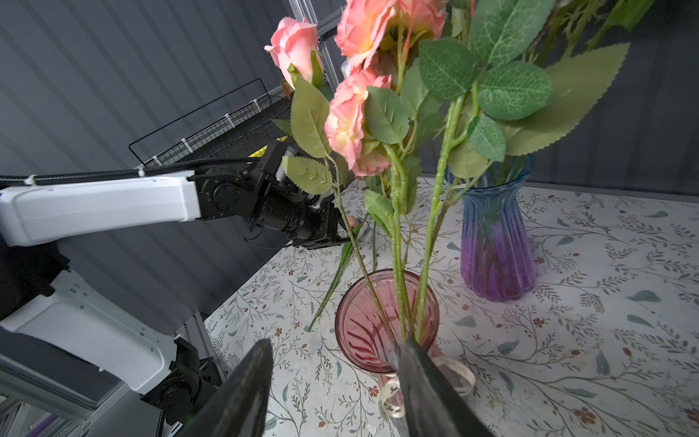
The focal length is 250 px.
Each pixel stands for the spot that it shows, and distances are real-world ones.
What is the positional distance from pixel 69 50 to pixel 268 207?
52.5 cm

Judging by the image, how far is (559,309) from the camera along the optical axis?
361 millimetres

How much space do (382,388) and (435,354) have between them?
98 millimetres

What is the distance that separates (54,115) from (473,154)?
73.7 cm

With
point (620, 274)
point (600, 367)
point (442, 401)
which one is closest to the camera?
point (442, 401)

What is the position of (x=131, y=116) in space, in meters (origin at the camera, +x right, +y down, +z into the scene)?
(-0.463, -0.204, 0.554)

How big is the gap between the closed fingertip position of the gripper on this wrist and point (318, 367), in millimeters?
409

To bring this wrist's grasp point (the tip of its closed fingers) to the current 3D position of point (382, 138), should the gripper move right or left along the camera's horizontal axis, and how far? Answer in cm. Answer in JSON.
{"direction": "right", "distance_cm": 3.4}

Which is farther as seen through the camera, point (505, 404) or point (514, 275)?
point (514, 275)

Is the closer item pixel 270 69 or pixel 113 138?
pixel 113 138

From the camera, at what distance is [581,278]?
379 mm

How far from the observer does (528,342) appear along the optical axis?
1.136 ft

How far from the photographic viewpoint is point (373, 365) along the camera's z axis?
7.80 inches

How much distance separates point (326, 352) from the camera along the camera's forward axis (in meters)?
0.46

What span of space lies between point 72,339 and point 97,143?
1.334ft

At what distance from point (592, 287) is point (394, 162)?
410 mm

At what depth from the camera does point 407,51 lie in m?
0.15

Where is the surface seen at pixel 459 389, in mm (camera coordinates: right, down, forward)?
(114, 153, 227)

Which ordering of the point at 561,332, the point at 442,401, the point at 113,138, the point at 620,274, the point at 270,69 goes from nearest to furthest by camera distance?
the point at 442,401 → the point at 561,332 → the point at 620,274 → the point at 113,138 → the point at 270,69

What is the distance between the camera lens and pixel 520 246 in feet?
1.14

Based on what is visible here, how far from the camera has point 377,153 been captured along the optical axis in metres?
0.19

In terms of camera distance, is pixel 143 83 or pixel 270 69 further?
pixel 270 69

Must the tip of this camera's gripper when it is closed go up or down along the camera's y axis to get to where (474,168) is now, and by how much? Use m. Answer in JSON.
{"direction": "up", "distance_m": 0.080}

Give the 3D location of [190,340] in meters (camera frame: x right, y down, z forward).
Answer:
(-0.380, 0.313, 0.640)

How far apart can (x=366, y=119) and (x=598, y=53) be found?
0.13m

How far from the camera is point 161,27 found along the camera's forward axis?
557 mm

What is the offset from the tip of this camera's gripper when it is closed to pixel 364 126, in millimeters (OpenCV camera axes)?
(20, -106, 72)
